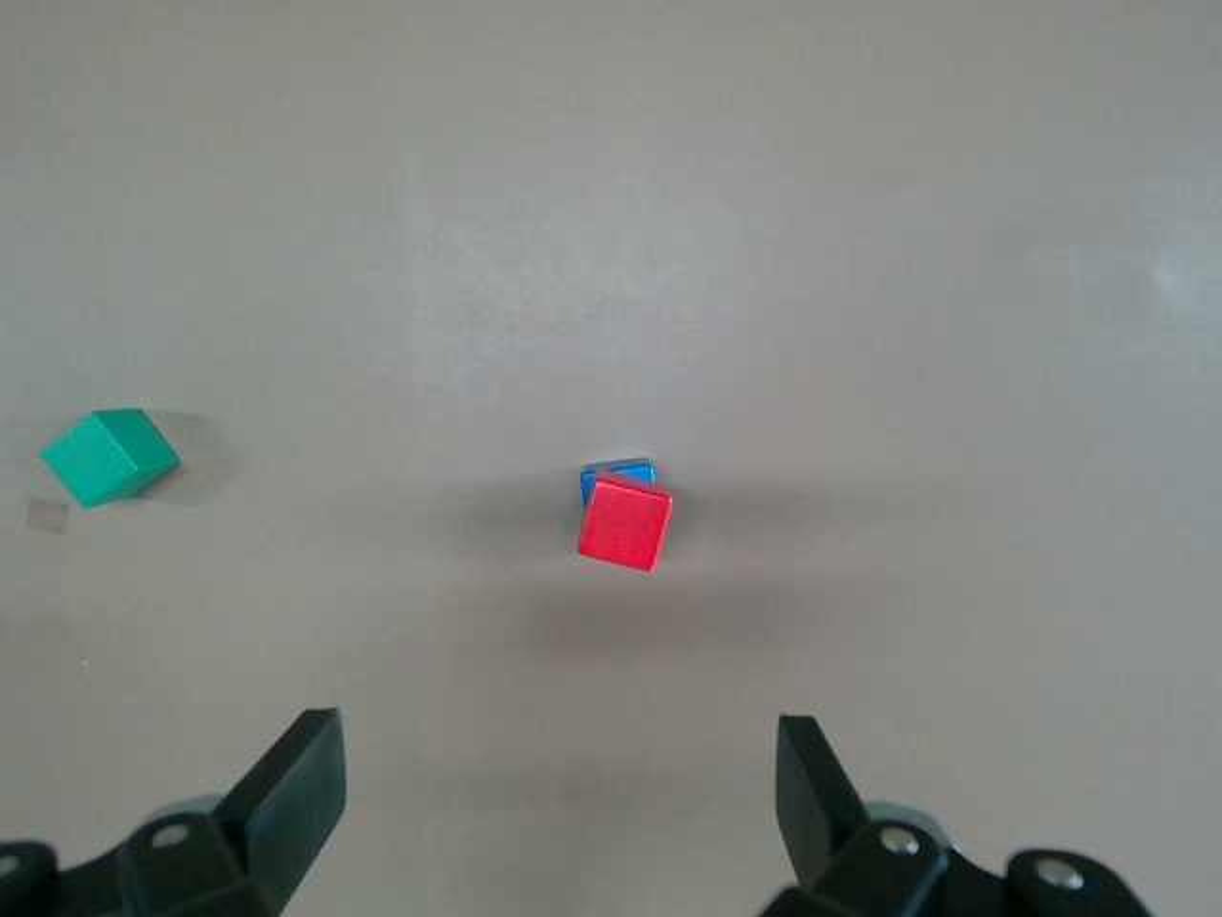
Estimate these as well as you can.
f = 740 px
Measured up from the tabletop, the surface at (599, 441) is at 0.0 centimeters.
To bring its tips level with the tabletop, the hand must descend 38.9 centimeters.
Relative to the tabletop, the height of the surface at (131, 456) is 4.8 centimeters.
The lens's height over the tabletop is 54.4 centimeters.
